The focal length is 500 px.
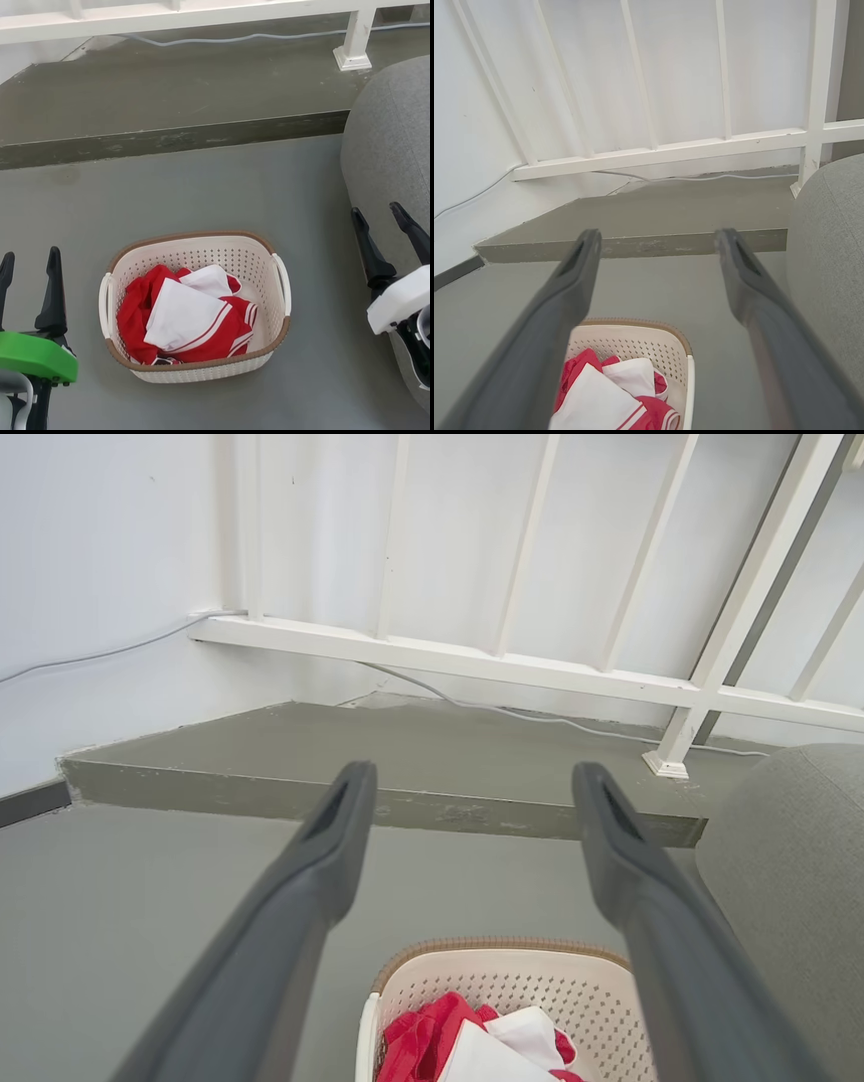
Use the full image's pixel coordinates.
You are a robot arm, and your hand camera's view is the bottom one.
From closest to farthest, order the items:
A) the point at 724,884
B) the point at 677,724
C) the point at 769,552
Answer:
the point at 724,884 → the point at 769,552 → the point at 677,724

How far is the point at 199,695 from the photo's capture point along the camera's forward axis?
80.0cm

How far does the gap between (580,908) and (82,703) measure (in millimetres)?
752

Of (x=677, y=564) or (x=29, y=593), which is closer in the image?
(x=29, y=593)

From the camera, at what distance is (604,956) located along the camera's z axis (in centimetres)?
48.3

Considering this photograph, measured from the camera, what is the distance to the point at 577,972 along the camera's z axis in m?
0.493

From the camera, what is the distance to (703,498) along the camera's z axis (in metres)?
0.867

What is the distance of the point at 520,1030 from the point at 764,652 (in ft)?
3.142

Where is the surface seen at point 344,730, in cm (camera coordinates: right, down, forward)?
(-15.5, -5.0, 88.5)

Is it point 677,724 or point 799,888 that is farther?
point 677,724

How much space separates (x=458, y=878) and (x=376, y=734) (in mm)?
310

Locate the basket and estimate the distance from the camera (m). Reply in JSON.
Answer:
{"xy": [519, 986], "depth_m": 0.504}

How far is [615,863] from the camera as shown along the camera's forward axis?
76mm

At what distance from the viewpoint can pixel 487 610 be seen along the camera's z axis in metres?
0.997

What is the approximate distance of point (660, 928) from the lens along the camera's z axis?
0.066 metres

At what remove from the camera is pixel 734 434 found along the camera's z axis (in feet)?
2.645

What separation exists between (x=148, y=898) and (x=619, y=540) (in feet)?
3.251

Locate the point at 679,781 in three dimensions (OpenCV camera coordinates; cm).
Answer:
(47.7, 4.4, 92.0)
